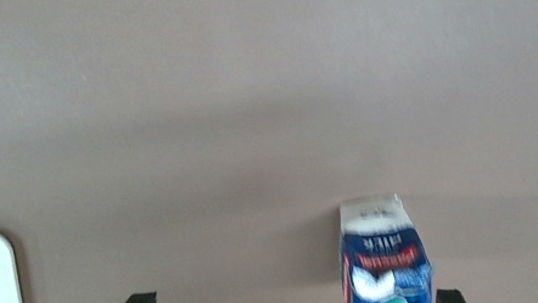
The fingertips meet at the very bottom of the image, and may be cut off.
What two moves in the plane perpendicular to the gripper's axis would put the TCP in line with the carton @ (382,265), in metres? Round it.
Right: 0.06 m and down: 0.08 m
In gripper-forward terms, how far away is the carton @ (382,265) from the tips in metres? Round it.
0.22 m
